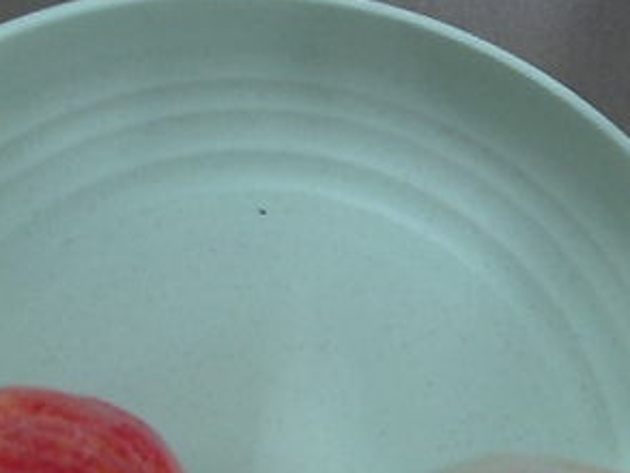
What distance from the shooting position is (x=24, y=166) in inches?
8.46

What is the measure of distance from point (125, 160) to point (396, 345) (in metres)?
0.071

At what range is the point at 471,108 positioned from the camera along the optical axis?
208 millimetres

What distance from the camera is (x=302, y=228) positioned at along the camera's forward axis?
22.1cm

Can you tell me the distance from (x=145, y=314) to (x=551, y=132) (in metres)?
0.096

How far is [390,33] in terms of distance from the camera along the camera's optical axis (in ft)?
0.660

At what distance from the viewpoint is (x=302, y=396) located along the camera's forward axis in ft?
0.727

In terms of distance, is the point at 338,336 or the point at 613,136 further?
the point at 338,336

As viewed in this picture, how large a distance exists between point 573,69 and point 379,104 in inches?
1.90

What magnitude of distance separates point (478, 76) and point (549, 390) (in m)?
0.072

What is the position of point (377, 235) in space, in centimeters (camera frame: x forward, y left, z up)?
(22.0, -1.4, 0.0)

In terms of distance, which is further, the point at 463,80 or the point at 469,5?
the point at 469,5

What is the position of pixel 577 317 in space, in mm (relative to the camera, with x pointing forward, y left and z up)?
(215, -58, -18)

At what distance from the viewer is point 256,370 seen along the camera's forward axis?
0.728 ft

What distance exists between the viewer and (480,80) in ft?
0.665

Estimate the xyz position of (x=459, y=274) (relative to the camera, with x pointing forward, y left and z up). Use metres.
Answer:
(0.219, -0.032, -0.008)

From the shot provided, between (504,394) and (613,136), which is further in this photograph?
(504,394)

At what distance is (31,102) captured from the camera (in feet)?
0.687

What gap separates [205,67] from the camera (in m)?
0.210

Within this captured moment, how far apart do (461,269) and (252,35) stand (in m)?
0.068

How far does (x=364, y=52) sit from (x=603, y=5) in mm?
61
